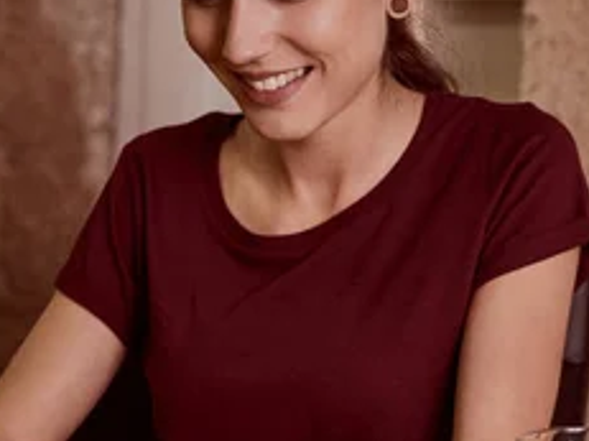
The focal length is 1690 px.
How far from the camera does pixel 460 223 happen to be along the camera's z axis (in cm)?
145

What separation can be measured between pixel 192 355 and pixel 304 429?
119 mm

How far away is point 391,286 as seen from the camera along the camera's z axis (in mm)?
1460

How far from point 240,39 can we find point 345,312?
0.84 feet

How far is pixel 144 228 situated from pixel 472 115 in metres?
0.32

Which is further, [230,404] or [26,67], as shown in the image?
[26,67]

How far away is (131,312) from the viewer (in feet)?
5.16

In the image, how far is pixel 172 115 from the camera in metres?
2.68

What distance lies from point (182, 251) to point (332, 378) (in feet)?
0.65

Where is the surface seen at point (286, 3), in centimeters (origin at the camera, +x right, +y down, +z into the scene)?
(-1, -18, 141)

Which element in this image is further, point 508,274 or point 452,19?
point 452,19

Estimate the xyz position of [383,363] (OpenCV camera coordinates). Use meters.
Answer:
(0.08, 0.12, 1.44)

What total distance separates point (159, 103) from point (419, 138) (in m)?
1.19

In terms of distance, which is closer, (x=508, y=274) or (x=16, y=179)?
(x=508, y=274)

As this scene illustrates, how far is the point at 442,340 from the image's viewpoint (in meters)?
1.43

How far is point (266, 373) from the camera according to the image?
1.47 meters

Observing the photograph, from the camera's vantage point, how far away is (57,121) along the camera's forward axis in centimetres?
259

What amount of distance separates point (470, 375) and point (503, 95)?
108 cm

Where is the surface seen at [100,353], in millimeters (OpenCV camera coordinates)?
(-175, 120, 1560)

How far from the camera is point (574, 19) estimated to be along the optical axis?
202cm

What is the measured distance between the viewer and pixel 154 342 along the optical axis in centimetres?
153
